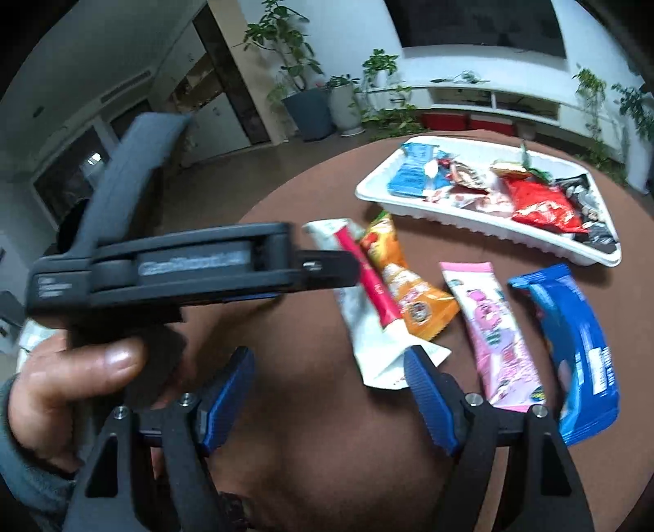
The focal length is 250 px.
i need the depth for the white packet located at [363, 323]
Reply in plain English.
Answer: It's about 5.9 in away.
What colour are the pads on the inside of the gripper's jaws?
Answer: Blue
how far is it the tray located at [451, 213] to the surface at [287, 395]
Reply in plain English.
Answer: ~7.5 in
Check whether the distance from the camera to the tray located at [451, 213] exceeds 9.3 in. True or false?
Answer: False
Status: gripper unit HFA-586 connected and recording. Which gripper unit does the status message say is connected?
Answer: The connected gripper unit is HFA-586.
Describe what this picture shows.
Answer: A hand holds a black gripper device with blue-padded jaws over a round brown table, where several snack packets lie beside a white tray of more packets, with potted plants and a wall-mounted screen in the background.
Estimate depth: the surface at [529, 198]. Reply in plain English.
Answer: I'd say 6.3 in.
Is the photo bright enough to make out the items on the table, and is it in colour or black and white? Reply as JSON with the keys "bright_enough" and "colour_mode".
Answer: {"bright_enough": true, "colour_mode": "colour"}
